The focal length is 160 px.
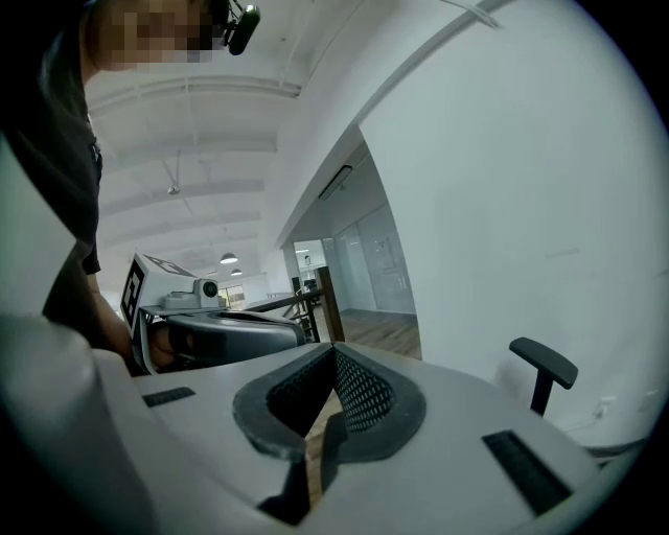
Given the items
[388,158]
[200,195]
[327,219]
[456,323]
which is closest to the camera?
[456,323]

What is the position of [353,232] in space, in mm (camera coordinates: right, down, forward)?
(581, -915, 4099)

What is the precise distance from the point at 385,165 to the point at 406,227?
0.388 m

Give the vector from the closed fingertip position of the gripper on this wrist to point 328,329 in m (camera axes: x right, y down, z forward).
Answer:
(-0.031, 0.736, 1.814)

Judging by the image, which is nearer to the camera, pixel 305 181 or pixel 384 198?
pixel 305 181

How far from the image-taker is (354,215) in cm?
380.6

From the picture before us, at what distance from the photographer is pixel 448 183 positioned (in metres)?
0.548

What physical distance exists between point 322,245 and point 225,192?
2.963 metres

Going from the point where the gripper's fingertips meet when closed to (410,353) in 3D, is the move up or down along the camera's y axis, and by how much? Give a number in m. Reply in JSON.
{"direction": "down", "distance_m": 1.016}

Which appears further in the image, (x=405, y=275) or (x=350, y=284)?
(x=350, y=284)

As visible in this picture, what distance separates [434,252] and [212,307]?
828 mm

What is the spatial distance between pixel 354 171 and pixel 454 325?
3004mm

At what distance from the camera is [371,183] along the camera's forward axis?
3.022 meters

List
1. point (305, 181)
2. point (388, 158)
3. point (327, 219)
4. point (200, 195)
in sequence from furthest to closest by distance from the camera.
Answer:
point (327, 219) → point (200, 195) → point (305, 181) → point (388, 158)

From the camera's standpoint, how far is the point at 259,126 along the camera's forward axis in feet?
6.340

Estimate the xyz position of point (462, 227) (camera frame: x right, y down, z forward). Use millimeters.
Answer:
(550, -168, 546)

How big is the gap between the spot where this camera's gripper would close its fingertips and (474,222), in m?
0.739

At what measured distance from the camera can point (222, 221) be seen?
409.9 cm

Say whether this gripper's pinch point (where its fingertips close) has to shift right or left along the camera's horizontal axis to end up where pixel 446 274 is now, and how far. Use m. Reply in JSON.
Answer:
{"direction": "right", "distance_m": 0.542}

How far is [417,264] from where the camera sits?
774 millimetres

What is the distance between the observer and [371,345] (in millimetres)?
2191

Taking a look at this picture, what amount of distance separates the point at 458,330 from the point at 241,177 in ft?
14.205

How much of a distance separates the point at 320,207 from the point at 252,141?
2.144 m

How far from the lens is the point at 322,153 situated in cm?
121.2

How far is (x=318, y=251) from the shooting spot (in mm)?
4844

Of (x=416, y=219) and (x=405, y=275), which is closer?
(x=416, y=219)

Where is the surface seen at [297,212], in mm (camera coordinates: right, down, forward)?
(-490, -778, 2166)
